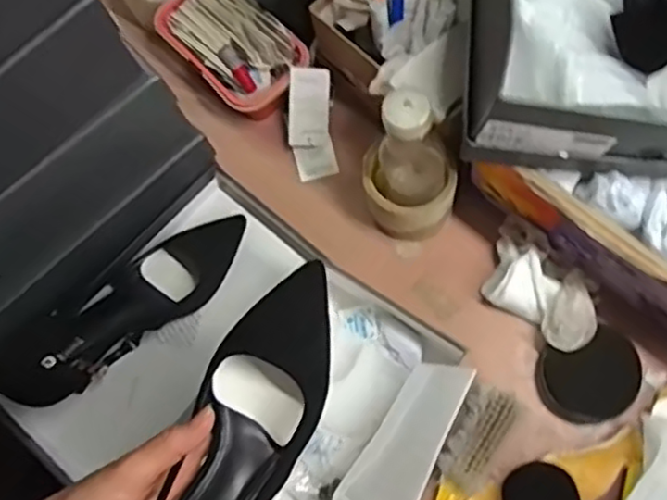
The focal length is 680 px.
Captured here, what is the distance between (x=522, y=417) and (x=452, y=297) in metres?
0.14

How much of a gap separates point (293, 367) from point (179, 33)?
0.46 m

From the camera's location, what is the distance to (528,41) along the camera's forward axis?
0.46m

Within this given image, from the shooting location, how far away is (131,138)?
610 millimetres

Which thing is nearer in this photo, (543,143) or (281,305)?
(281,305)

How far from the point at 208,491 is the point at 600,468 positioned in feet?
1.17

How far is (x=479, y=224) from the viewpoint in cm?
68.2

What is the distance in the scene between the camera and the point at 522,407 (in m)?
0.63

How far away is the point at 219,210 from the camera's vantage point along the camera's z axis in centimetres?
74.1

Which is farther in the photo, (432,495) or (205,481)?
(432,495)

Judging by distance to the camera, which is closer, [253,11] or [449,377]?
[449,377]

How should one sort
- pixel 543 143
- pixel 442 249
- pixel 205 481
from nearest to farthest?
1. pixel 205 481
2. pixel 543 143
3. pixel 442 249

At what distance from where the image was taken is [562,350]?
2.003ft

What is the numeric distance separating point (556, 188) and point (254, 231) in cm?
31.2

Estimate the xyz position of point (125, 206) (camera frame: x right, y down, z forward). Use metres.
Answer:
(-0.187, -0.039, 0.653)

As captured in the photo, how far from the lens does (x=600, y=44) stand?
477 millimetres

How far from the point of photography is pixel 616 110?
453mm

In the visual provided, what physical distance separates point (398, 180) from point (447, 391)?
23.8cm

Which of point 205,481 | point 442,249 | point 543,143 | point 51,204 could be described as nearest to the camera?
point 205,481

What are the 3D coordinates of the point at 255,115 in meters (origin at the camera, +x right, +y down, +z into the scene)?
(-0.080, -0.143, 0.736)

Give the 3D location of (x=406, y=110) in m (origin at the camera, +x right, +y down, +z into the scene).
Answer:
(0.059, -0.110, 0.533)

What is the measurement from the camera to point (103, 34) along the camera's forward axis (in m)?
0.52

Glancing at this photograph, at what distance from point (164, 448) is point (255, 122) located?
16.75 inches
